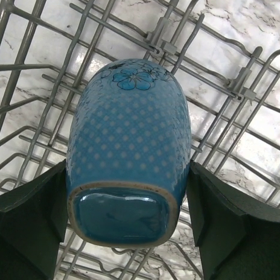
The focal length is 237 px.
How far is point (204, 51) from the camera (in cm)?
20.3
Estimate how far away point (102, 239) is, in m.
0.117
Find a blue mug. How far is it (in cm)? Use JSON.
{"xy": [127, 147], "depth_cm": 10.9}
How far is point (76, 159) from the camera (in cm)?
11.2
